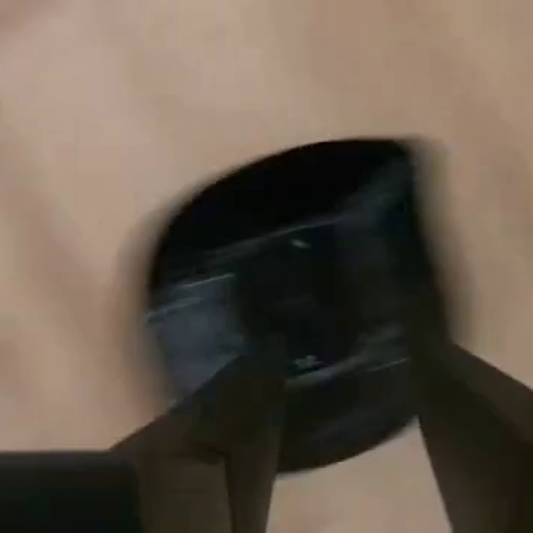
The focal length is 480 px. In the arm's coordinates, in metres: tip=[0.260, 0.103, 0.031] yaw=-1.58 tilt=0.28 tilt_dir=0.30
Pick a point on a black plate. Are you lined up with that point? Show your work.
Black plate: at (289, 298)
Going straight down, the gripper lands at: (352, 333)
Gap right in the picture ≈ -0.017 m
Gap up in the picture ≈ 0.009 m
Picture right, in the arm's axes = (cos(yaw), sin(yaw)) = (cos(-1.58), sin(-1.58)) = (-0.009, -1.000)
Picture up, in the arm's axes = (-sin(yaw), cos(yaw)) = (1.000, -0.009)
Move = gap right × picture right + gap up × picture up = -0.017 × (-0.009, -1.000) + 0.009 × (1.000, -0.009) = (0.009, 0.017) m
Goal = tip + move = (0.260, 0.103) + (0.009, 0.017) = (0.269, 0.120) m
Length of the move = √(0.009² + 0.017²) = 0.019 m
Lined up (within 0.02 m)? 0.019 < 0.02, so yes
